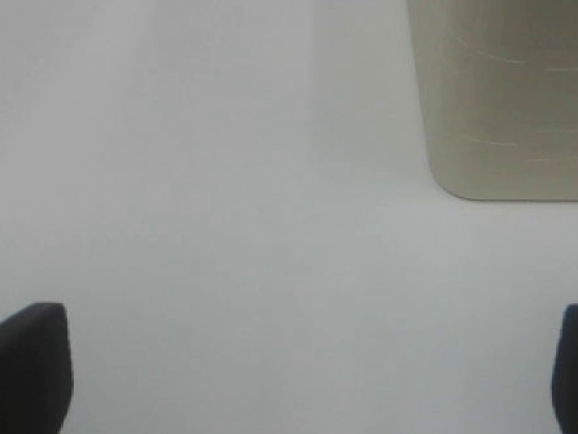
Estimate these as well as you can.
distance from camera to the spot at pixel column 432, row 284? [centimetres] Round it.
From the viewpoint of this photo, the spot at pixel column 432, row 284 is 41 cm away.
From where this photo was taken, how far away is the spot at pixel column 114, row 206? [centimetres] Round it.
The camera is separated from the spot at pixel column 114, row 206 by 46 cm.
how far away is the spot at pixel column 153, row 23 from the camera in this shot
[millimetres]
Looking through the camera, the spot at pixel column 153, row 23 is about 586 mm away.
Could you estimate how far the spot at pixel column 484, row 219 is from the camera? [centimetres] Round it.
The camera is separated from the spot at pixel column 484, row 219 by 44 cm.
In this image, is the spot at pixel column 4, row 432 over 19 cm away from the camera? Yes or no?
no
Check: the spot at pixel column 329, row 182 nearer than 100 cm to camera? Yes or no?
yes
